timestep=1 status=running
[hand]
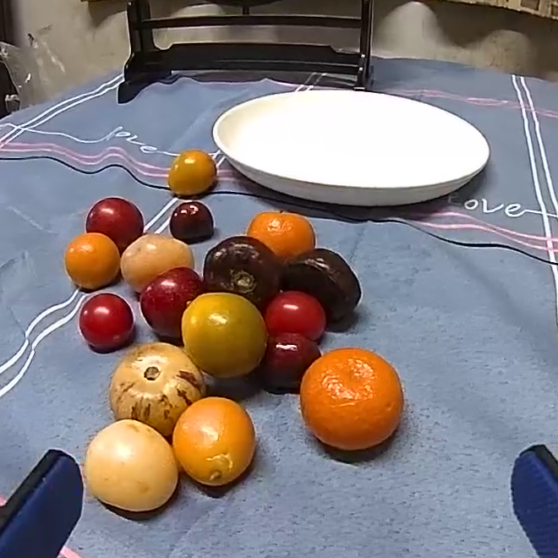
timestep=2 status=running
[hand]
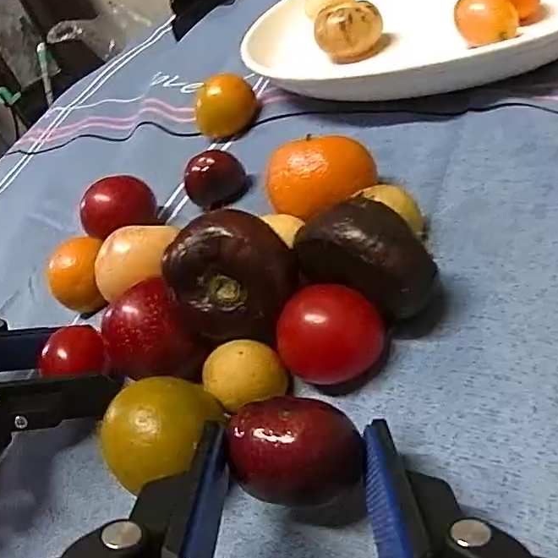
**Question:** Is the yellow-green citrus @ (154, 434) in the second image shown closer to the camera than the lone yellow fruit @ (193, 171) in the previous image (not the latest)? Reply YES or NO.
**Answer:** YES

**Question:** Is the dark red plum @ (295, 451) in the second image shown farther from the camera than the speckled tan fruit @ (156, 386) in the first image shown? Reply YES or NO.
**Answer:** NO

